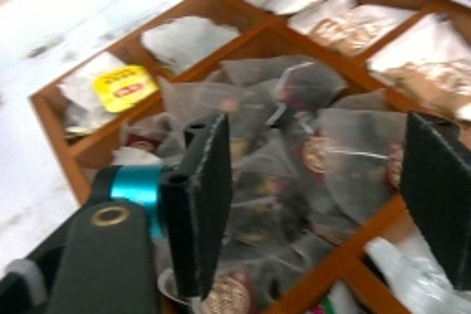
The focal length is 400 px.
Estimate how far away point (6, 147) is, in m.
0.285
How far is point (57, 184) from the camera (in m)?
0.252
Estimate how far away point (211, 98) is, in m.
0.187
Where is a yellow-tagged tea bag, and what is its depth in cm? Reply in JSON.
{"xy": [125, 85], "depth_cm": 21.1}
